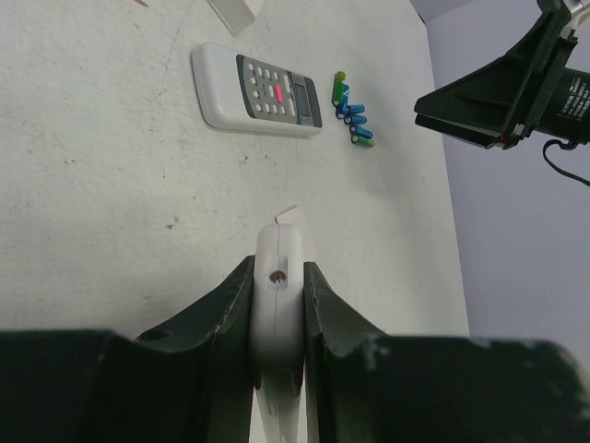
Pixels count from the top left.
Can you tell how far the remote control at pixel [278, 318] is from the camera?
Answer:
The distance between the lens and the remote control at pixel [278, 318] is 8.6 cm.
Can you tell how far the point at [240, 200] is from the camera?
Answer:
The picture puts the point at [240, 200] at a depth of 25.1 cm.
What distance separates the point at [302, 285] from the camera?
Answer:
The distance from the camera to the point at [302, 285] is 10.9 cm.
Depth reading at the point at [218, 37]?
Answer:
The distance between the camera and the point at [218, 37] comes out to 25.6 cm.
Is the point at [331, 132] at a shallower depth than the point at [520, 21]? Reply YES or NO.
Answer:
YES
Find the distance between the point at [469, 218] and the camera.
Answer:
As far as I can tell, the point at [469, 218] is 76.9 cm from the camera.
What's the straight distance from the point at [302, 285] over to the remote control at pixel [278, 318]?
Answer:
Measured in 3D, the distance from the point at [302, 285] to the remote control at pixel [278, 318] is 2.4 cm.
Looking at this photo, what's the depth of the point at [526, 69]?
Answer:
Looking through the camera, the point at [526, 69] is about 29.3 cm away.
